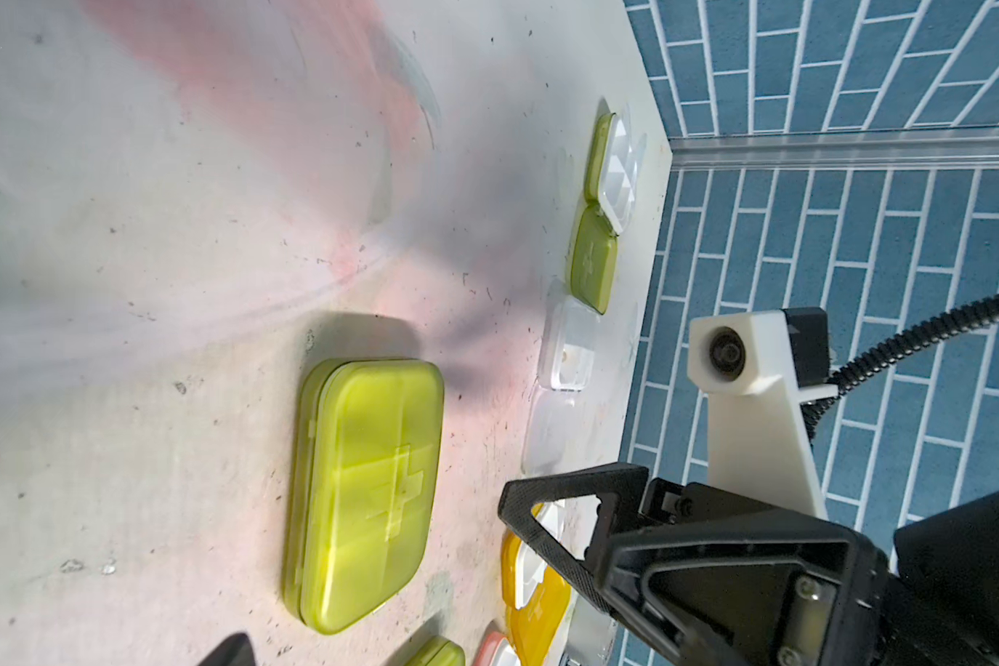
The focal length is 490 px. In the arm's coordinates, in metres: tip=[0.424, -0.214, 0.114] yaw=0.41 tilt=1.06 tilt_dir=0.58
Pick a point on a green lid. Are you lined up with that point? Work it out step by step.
Green lid: pixel (369, 406)
Where the gripper would land if lowered vertically: (172, 490)
Offset right in the picture ≈ 0.064 m
Offset up in the picture ≈ 0.004 m
Picture right, in the arm's axes = (cos(yaw), sin(yaw)) = (cos(0.41), sin(0.41)) = (0.917, 0.399)
Picture up, in the arm's axes = (-sin(yaw), cos(yaw)) = (-0.399, 0.917)
Move = offset right · picture right + offset up · picture up = 0.064 · (0.917, 0.399) + 0.004 · (-0.399, 0.917) = (0.057, 0.029) m
Target = tip + move = (0.424, -0.214) + (0.057, 0.029) = (0.481, -0.185) m
Length of the move = √(0.057² + 0.029²) = 0.064 m
Lined up (within 0.02 m)? 0.064 ≥ 0.02, so no
